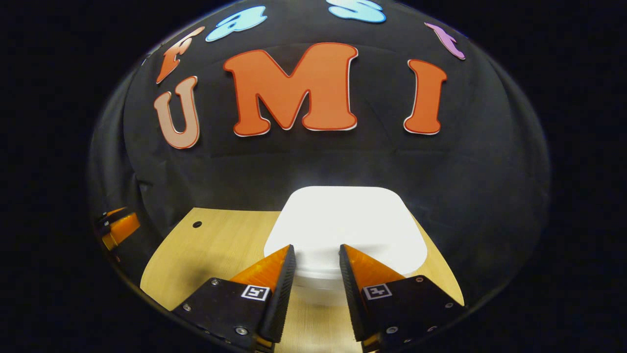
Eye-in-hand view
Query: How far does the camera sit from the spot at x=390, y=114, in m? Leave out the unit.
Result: 0.364
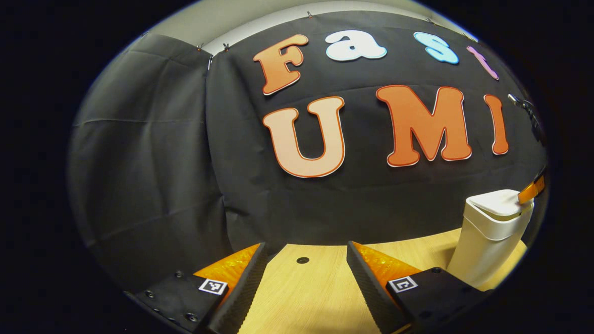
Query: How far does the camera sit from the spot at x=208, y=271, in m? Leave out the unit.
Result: 0.076
